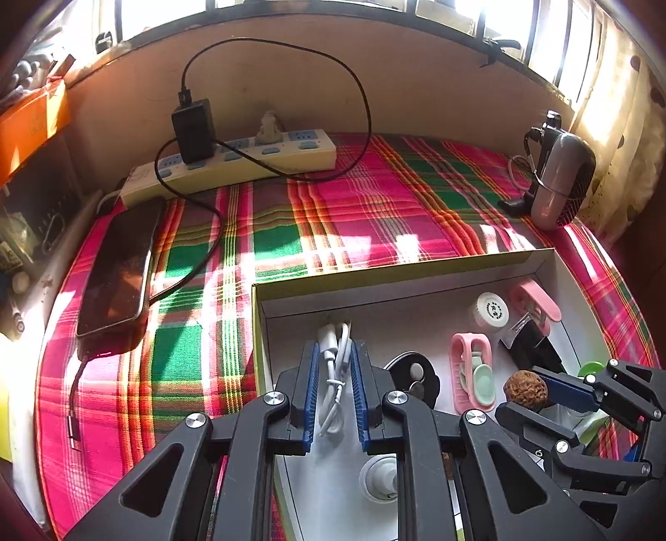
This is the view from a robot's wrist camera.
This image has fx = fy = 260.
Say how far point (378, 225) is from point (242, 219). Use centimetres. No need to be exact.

~12 cm.

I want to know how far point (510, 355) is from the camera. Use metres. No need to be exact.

~0.14 m.

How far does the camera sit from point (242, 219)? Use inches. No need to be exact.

~8 in.

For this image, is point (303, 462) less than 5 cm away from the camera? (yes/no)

No.

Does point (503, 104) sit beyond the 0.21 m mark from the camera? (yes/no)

Yes.

